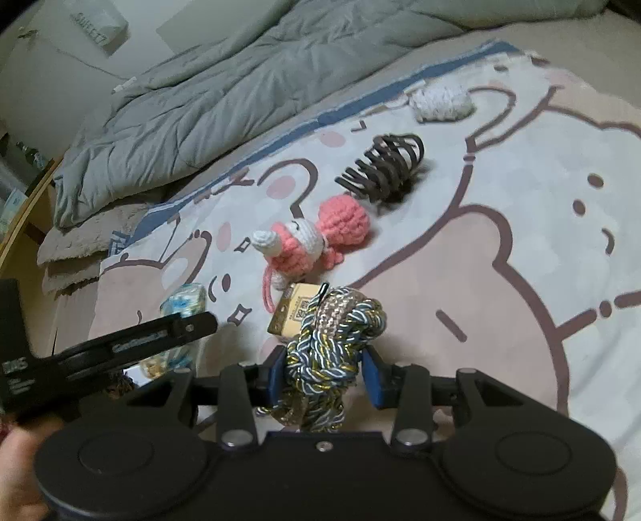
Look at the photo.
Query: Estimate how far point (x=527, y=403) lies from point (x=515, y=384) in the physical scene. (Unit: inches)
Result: Somewhere around 5.5 in.
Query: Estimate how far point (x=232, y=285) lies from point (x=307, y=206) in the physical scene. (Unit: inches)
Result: Somewhere around 5.2 in.
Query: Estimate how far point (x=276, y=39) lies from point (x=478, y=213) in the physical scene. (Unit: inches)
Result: Somewhere around 29.4 in.
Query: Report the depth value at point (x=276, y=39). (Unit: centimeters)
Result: I'd say 61.3 cm.
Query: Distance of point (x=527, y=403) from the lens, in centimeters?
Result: It's roughly 6.1 cm from the lens.
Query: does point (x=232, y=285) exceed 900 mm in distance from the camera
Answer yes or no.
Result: No.
